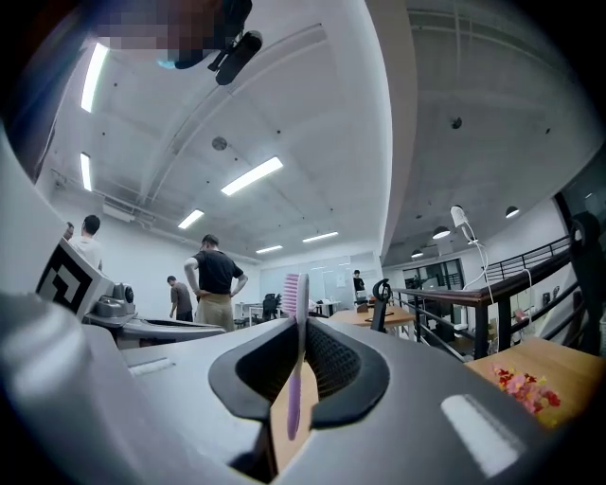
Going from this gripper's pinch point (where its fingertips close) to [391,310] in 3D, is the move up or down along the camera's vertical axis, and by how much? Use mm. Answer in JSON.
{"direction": "down", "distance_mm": 840}

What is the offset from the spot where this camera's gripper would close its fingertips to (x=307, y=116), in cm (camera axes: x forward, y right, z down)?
(167.5, 7.1, -205.5)

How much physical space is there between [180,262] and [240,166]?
12.194ft

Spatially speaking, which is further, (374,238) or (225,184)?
(374,238)

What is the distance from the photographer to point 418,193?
3027 millimetres

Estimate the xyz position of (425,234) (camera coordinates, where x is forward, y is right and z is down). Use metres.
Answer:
(4.844, 5.093, -0.441)

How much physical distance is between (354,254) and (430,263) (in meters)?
3.264

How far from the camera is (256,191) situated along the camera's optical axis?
130.56 inches

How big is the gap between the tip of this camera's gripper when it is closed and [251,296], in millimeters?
6324

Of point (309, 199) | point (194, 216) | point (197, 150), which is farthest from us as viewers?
point (309, 199)

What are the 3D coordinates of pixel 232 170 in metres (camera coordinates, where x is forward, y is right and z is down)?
(2.632, -1.498, -1.591)

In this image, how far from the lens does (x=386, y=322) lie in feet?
3.849

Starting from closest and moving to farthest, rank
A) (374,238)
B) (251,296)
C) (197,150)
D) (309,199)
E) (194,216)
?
(197,150), (194,216), (309,199), (374,238), (251,296)

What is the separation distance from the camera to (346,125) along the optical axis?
190.8 cm

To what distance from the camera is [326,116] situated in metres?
1.784

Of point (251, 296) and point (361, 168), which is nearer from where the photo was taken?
point (361, 168)

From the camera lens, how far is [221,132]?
5.949ft

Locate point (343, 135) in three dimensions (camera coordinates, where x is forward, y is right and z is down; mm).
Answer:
(2098, 705, -1922)

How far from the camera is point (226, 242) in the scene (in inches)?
200.35

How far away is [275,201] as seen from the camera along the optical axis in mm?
3744

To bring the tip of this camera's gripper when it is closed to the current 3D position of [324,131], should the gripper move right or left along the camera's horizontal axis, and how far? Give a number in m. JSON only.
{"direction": "right", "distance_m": 0.366}

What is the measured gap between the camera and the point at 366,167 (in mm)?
2743

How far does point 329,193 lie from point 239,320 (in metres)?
4.987

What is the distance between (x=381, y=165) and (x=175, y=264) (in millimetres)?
6339

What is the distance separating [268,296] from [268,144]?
3.308 metres

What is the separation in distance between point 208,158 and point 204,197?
4.349ft
